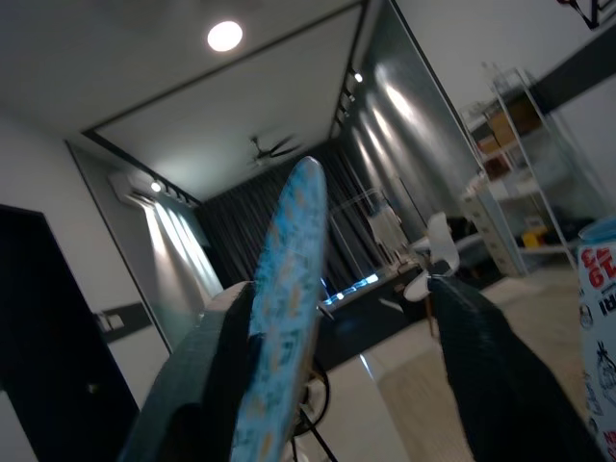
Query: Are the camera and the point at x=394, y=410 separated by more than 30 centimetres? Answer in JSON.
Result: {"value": true}
